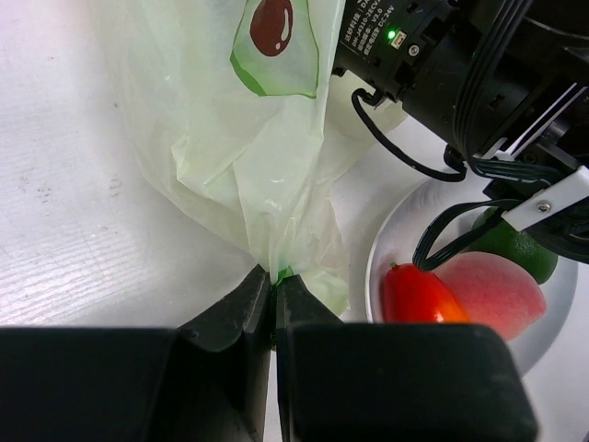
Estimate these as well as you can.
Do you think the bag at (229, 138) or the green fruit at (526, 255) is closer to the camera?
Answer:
the bag
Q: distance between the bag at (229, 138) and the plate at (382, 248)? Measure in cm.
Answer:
approximately 16.3 centimeters
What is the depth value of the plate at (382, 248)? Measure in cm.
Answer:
approximately 27.9 centimeters
